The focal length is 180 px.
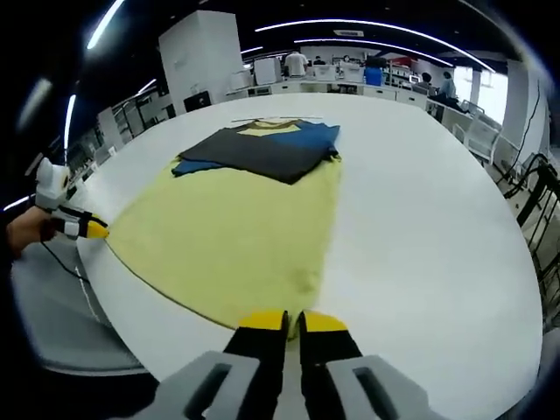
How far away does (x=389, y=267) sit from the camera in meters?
0.132

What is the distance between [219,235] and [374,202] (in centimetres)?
16.8

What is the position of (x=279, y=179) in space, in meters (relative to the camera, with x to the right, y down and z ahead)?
(-0.013, -0.058, 0.232)

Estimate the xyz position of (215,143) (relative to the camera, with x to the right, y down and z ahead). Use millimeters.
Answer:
(-167, -185, 364)

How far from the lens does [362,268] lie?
13.6 centimetres

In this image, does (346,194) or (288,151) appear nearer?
(346,194)

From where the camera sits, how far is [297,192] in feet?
0.690

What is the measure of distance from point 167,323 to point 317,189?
20.6 cm

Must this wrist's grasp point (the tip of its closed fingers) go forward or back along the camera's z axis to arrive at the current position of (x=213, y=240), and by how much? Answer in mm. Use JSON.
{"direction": "forward", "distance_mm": 45}

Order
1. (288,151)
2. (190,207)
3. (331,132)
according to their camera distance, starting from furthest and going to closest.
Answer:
(331,132), (288,151), (190,207)

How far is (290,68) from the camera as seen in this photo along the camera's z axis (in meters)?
2.937

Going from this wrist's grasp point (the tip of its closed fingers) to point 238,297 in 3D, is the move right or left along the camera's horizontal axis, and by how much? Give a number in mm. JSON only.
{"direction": "left", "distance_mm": 50}

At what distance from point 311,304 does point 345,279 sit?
1.26 inches

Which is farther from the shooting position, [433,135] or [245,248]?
[433,135]

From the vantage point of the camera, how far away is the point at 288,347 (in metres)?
0.100

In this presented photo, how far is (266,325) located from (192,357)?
7.4 centimetres

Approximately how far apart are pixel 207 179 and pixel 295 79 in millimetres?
2701

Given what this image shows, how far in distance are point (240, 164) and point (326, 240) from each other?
0.616ft

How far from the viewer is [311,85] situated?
2074 millimetres

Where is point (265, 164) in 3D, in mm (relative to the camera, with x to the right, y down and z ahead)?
(-35, -87, 258)

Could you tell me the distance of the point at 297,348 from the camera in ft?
0.326

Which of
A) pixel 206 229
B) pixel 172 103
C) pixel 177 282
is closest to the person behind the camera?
pixel 177 282

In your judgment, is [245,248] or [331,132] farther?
[331,132]

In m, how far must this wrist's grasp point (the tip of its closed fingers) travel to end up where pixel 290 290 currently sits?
0.012

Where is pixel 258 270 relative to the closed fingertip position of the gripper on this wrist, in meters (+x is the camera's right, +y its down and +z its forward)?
(-0.036, -0.018, 0.017)

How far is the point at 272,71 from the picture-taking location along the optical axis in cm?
177.8

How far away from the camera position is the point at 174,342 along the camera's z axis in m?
0.103
